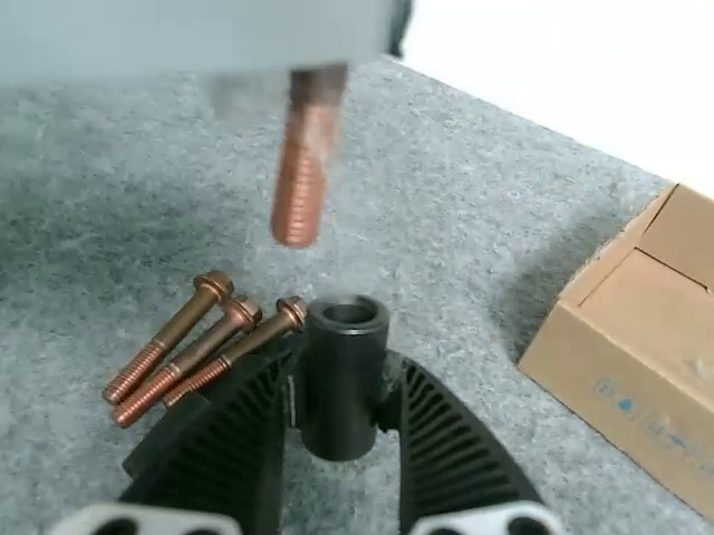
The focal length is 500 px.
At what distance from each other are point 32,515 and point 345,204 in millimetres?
221

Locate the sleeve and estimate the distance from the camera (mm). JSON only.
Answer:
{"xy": [345, 340], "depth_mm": 109}

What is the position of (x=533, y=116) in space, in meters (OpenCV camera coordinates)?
(0.148, -0.138, 0.457)

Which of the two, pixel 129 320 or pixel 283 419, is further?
pixel 129 320

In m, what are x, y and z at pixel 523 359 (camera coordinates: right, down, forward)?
(0.074, 0.044, 0.243)

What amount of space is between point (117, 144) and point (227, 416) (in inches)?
11.58

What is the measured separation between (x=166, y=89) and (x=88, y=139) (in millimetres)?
88

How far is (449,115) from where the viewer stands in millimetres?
437

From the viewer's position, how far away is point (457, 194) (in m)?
0.35

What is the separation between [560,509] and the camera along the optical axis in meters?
0.20

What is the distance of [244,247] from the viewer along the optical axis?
0.28 meters

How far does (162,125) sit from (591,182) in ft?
1.06

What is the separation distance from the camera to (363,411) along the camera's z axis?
11.7 centimetres

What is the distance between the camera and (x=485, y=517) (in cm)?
7.5

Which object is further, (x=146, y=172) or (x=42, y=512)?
(x=146, y=172)

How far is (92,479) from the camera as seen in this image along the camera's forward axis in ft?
0.60

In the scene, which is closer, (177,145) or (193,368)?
(193,368)

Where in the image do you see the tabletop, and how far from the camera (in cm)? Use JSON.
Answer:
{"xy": [469, 222], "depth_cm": 33.1}

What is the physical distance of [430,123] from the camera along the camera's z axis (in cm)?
42.2
